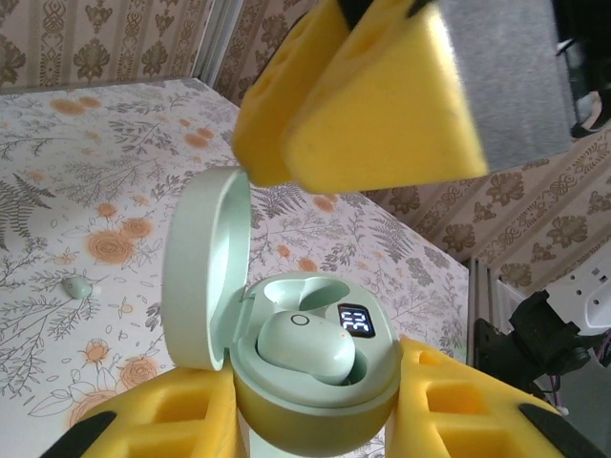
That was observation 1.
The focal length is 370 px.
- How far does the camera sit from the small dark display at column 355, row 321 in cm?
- Approx. 9.5 cm.
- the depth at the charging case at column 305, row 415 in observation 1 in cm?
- Approx. 6.9 cm.
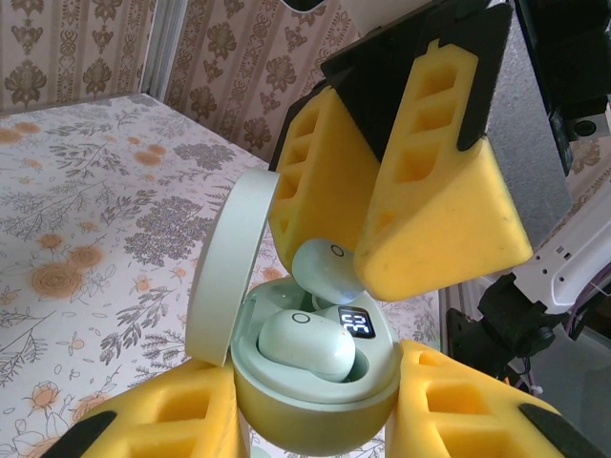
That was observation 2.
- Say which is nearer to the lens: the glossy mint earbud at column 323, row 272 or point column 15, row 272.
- The glossy mint earbud at column 323, row 272.
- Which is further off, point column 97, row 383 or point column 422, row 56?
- Point column 97, row 383.
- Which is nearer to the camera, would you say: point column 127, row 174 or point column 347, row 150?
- Point column 347, row 150.
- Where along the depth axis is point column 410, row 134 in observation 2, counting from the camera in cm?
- Approx. 9.0 cm.
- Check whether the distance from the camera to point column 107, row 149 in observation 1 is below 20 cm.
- No.
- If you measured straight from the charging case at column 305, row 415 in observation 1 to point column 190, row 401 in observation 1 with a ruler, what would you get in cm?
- Approx. 2.2 cm.
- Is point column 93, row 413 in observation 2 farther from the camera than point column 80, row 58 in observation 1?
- No.
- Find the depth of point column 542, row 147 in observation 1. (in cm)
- Approx. 8.3 cm.
